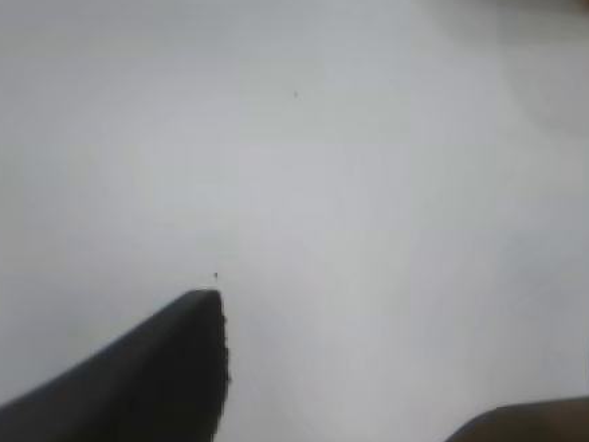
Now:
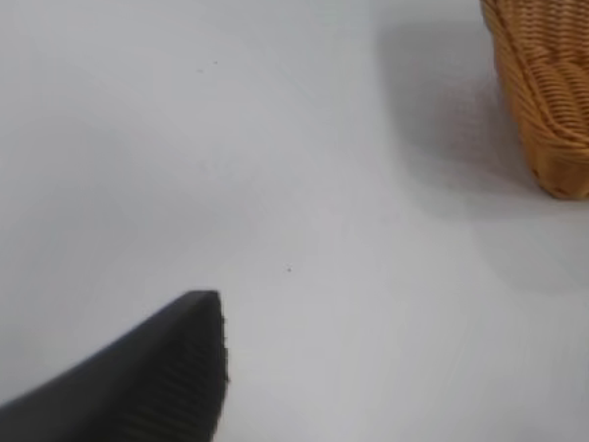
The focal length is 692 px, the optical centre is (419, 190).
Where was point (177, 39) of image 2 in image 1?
out of view
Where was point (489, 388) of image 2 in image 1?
[514, 239]
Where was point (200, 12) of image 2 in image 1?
out of view
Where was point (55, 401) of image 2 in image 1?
on the gripper
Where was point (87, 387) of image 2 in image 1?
on the gripper
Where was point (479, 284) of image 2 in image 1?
[510, 119]
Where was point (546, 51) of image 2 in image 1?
out of view
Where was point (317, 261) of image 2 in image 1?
[325, 88]
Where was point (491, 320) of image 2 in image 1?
[521, 162]
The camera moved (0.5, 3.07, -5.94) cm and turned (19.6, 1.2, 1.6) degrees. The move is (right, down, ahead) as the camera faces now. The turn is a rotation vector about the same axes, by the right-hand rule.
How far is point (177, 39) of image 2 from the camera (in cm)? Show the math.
Same point in image 1: out of view, so can't triangulate
Depth by eye ≈ 53.3 cm
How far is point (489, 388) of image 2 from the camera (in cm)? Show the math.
Same point in image 1: (514, 239)
Lens distortion: small
Without the rotation = (514, 239) rotated by (-19.6, -1.2, -1.6) degrees = (512, 490)
Disparity in y = 490 - 388 = 102 px
Pixels from centre = 490 - 190 = 300 px
Depth = (focal length × move down - pixels from centre × move ahead) / disparity = (692 × 3.07 - 300 × (-5.94)) / 102 = (2124.44 - (-1782)) / 102 = 3906.44 / 102 = 38.3 cm
